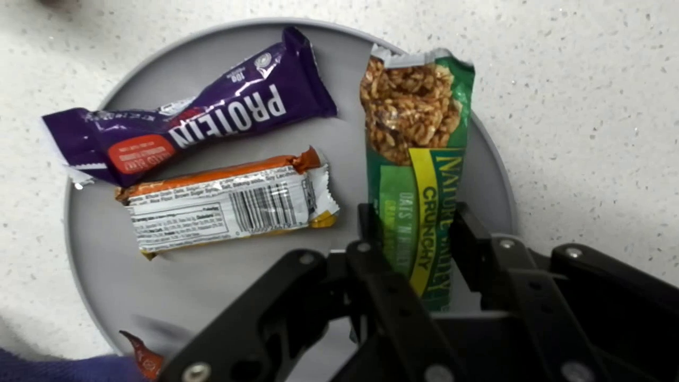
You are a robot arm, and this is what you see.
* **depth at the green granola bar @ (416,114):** 0.142 m.
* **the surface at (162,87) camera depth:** 0.209 m.
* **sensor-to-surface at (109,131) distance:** 0.193 m.
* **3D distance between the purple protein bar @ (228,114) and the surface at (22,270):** 0.190 m.
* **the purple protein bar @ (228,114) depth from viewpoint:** 0.192 m.
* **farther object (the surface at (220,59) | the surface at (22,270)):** The surface at (22,270).
